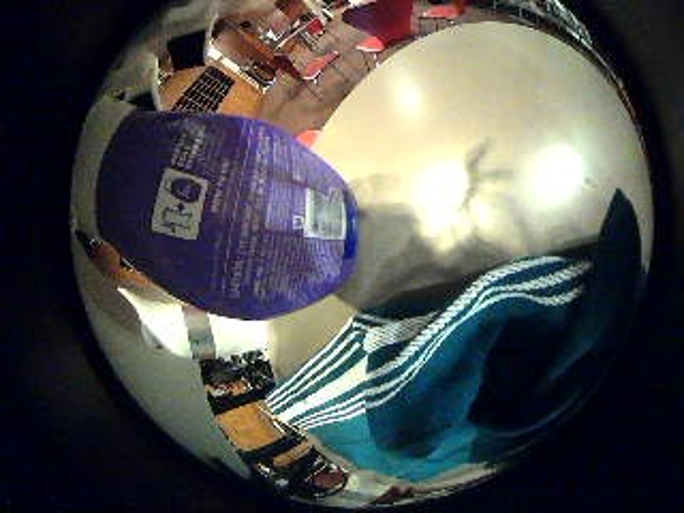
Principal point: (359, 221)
Relative to the camera, the spot at pixel (368,180) sits at a depth of 140 mm.
The actual distance between the spot at pixel (417,101) and the spot at pixel (368,180) is close to 100 mm.
The camera is separated from the spot at pixel (434,142) by 120 mm.
The spot at pixel (494,223) lies at roughly 87 mm from the camera.
The camera depth at the spot at pixel (362,73) is 1587 mm.
The camera is separated from the spot at pixel (396,99) by 150 mm.
